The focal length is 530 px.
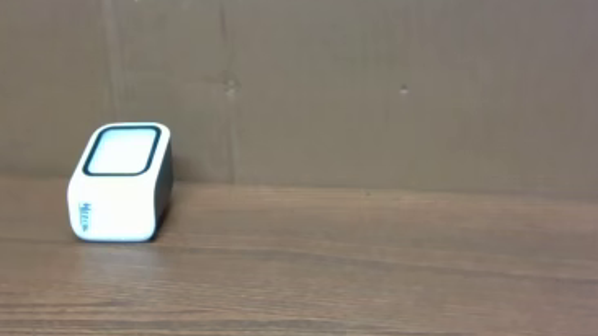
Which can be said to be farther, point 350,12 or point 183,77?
point 183,77

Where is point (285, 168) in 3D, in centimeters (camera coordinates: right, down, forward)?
(-1.8, 0.2, 64.2)

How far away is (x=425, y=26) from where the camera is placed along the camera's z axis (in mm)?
566

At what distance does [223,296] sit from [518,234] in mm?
295

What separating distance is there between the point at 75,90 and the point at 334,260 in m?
0.390

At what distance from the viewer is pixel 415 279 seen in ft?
1.508

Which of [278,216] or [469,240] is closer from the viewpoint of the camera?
[469,240]

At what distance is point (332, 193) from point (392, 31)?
7.42 inches

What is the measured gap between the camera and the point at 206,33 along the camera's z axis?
595 mm

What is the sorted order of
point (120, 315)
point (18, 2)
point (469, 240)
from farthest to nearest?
point (18, 2) → point (469, 240) → point (120, 315)

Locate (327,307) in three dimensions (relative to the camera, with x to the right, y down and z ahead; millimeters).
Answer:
(22, 112, 422)

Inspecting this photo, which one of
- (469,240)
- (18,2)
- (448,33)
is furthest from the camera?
(18,2)

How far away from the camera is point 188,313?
0.410 m

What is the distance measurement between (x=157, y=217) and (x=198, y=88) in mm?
174

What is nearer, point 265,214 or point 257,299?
point 257,299

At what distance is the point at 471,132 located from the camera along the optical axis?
600 millimetres

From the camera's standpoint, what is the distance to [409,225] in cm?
55.4

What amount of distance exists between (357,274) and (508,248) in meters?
0.149

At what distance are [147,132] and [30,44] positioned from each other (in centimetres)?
20.9

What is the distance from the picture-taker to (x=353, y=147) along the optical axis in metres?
0.623

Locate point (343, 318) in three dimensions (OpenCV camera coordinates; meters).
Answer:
(0.034, 0.116, 0.407)

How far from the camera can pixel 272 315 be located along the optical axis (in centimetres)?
40.9

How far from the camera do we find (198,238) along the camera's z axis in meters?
0.527
